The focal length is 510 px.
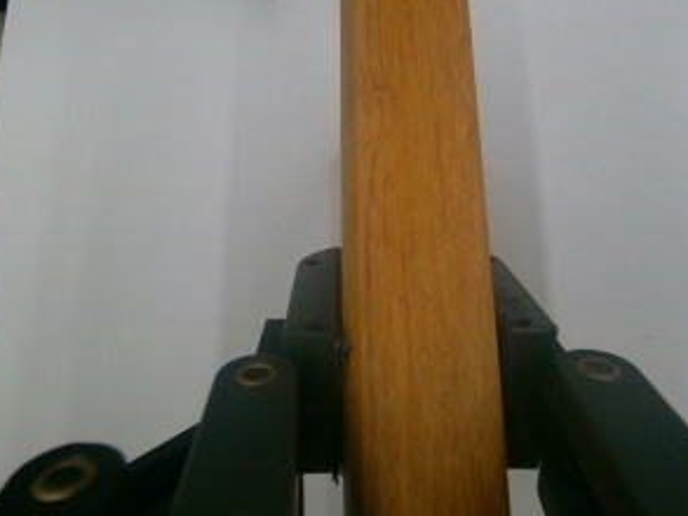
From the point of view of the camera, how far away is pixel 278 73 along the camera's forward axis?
21.6 cm

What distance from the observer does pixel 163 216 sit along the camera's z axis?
20.7cm

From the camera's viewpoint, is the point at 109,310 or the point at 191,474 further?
the point at 109,310

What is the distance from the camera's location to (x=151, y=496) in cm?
6.5

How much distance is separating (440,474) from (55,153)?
0.697 ft

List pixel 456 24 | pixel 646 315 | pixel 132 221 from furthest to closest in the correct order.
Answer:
pixel 132 221 → pixel 646 315 → pixel 456 24

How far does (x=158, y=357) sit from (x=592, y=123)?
194 mm

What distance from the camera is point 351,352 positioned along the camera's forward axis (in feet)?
0.259

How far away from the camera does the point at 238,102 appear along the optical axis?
0.705 feet

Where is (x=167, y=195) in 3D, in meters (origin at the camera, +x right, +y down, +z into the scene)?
(-0.072, -0.025, 0.209)

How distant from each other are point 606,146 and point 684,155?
1.16 inches

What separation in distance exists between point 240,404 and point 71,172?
18.7 centimetres

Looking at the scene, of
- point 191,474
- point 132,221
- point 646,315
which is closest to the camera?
point 191,474

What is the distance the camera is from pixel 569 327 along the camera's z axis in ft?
0.614

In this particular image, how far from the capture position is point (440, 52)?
0.289 feet

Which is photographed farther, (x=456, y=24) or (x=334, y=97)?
(x=334, y=97)

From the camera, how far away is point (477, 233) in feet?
0.264

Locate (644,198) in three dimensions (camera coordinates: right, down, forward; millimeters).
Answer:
(116, -23, 194)

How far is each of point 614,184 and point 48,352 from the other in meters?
0.230

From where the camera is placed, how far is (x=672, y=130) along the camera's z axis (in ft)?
0.651

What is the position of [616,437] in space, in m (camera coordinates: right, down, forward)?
(0.031, 0.020, 0.057)

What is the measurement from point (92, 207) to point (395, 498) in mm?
186

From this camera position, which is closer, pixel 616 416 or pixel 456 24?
pixel 616 416
